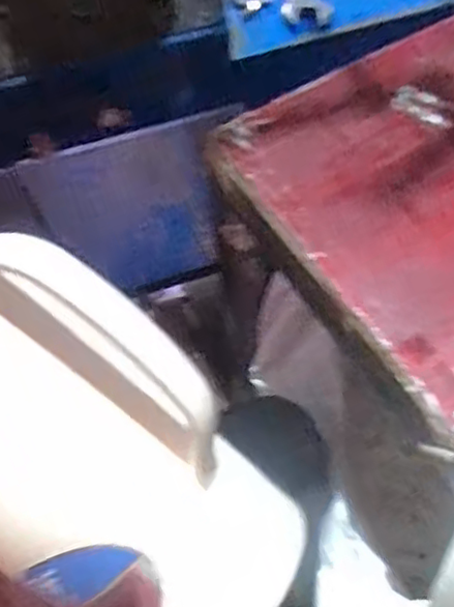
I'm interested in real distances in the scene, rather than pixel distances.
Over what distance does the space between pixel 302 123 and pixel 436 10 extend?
0.19 metres

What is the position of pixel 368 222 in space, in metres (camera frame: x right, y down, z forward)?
(0.104, -0.056, 0.496)

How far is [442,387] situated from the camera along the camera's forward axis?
420 mm

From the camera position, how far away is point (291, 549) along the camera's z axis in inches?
14.12

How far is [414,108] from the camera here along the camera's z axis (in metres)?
0.55

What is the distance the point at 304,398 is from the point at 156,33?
0.34 meters

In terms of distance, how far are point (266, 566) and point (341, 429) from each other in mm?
305

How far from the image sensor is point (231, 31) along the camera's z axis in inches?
24.23

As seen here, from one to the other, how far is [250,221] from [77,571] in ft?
1.14

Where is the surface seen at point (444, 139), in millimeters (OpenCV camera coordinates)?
(169, -123, 536)

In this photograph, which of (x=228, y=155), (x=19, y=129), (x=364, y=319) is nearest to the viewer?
(x=364, y=319)

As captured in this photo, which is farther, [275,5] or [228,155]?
[275,5]

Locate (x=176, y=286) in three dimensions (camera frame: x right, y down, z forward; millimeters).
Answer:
(-86, -23, 1195)

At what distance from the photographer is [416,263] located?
472mm

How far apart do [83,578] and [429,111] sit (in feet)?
1.43

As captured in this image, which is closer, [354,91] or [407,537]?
[354,91]

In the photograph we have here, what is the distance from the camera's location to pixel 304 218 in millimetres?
501

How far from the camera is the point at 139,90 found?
2.014ft

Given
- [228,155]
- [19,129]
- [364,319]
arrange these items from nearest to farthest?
[364,319] → [228,155] → [19,129]

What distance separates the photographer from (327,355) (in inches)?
24.03

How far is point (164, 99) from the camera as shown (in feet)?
2.07

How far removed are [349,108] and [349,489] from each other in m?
0.35
